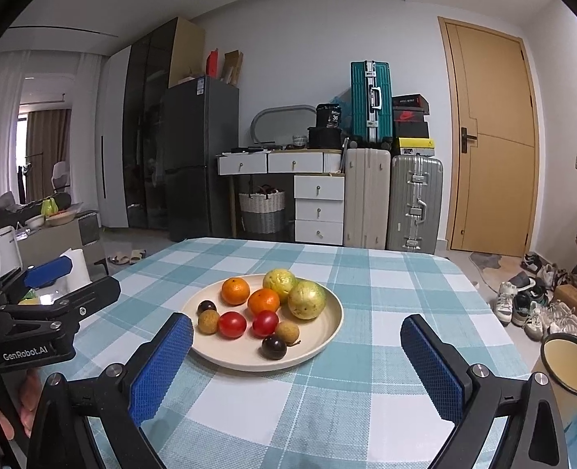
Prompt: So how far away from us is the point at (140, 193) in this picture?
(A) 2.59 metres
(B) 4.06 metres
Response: A

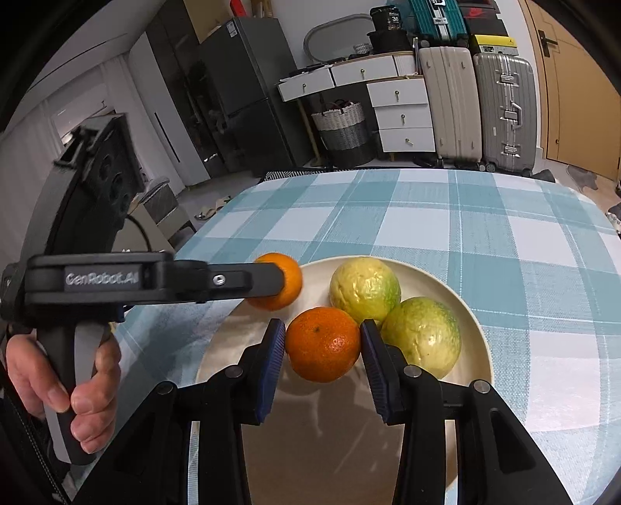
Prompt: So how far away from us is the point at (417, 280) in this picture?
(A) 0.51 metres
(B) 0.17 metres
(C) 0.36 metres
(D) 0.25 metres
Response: B

